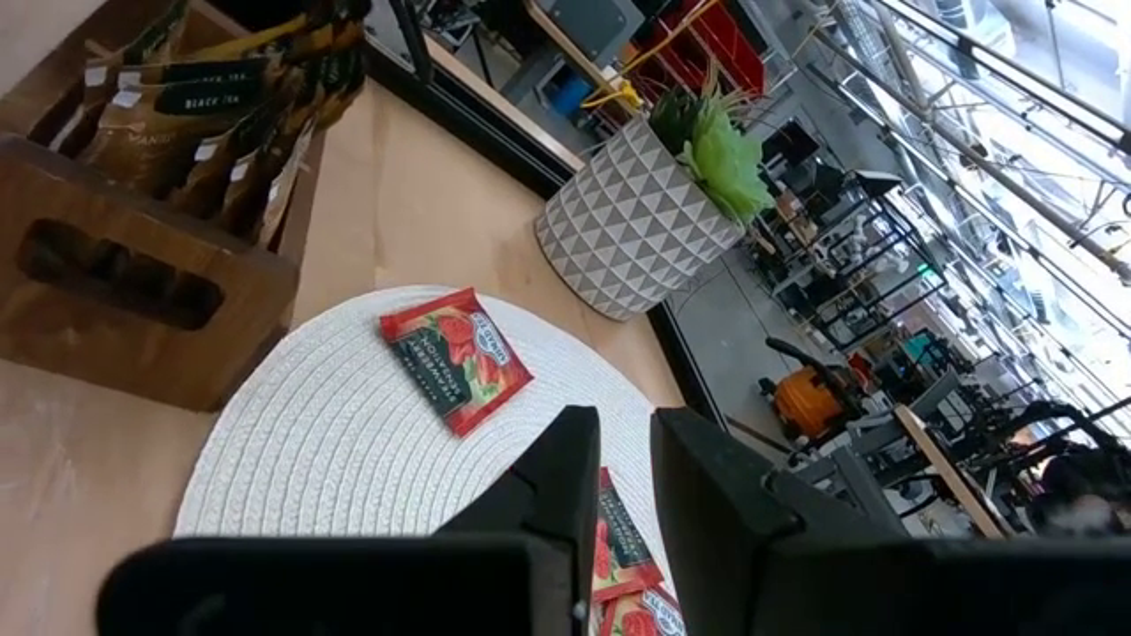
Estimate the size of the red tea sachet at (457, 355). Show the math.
True span ≈ 6.2 cm
Opposite edges: (422, 306), (495, 407)
Span in pixels = √((495 − 422)² + (407 − 306)²) = 125 px
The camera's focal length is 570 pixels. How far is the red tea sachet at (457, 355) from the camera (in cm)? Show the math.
Depth = focal length × true span ÷ span in pixels = 570 × 6.2 ÷ 125 = 28.3 cm
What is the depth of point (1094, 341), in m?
3.898
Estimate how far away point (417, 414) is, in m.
0.245
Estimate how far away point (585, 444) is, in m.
0.082
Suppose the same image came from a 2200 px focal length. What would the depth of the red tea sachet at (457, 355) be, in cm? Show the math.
Depth = focal length × true span ÷ span in pixels = 2200 × 6.2 ÷ 125 = 109.1 cm
